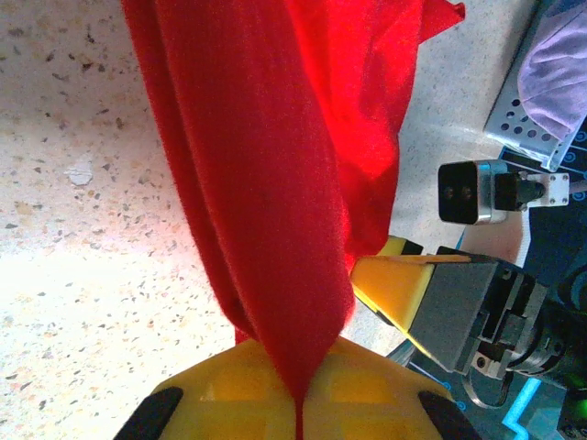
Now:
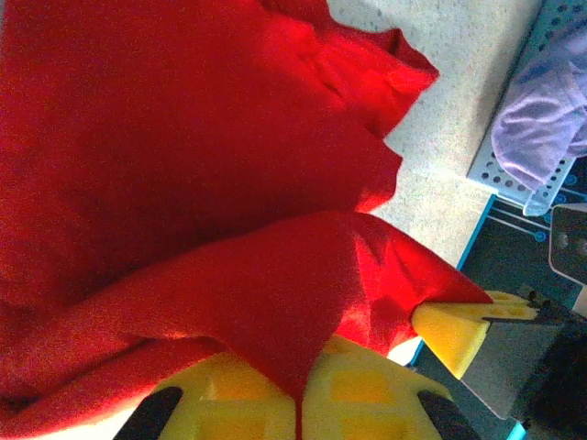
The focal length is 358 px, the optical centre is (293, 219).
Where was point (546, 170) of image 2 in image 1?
[575, 116]
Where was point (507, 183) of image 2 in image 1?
[530, 134]
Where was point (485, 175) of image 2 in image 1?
[505, 126]
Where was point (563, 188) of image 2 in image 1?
[573, 145]
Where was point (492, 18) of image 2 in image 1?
out of view
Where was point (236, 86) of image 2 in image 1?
out of view
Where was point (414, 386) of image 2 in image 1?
on the gripper
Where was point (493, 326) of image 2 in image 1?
moved
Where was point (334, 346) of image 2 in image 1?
on the gripper
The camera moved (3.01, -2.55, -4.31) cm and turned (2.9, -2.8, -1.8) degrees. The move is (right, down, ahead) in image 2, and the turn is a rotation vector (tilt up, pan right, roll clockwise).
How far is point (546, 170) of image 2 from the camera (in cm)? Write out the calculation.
Same point in image 1: (575, 116)
Lens distortion: small
Without the rotation = (575, 116) rotated by (-2.9, 2.8, 1.8) degrees = (604, 141)
Parallax in x = 604 - 546 = 58 px
Pixels from centre = 604 - 293 = 311 px
Depth = (focal length * move right - pixels from centre * move ahead) / parallax = (358 * 3.01 - 311 * (-4.31)) / 58 = (1077.58 - (-1340.41)) / 58 = 2417.99 / 58 = 41.7 cm
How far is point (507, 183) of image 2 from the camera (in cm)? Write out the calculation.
Same point in image 1: (530, 134)
Lens distortion: small
Without the rotation = (530, 134) rotated by (-2.9, 2.8, 1.8) degrees = (556, 158)
Parallax in x = 556 - 507 = 49 px
Pixels from centre = 556 - 293 = 263 px
Depth = (focal length * move right - pixels from centre * move ahead) / parallax = (358 * 3.01 - 263 * (-4.31)) / 49 = (1077.58 - (-1133.53)) / 49 = 2211.11 / 49 = 45.1 cm
